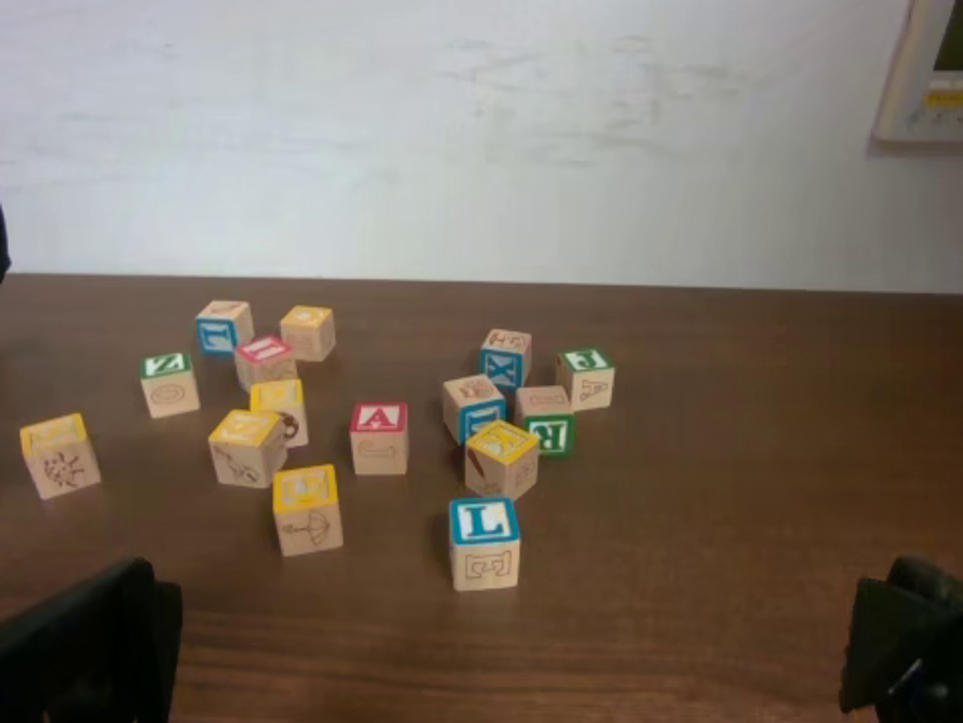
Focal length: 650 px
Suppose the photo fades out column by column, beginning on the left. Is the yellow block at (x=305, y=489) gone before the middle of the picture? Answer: yes
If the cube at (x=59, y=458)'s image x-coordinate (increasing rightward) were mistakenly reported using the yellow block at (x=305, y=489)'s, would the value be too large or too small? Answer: too large
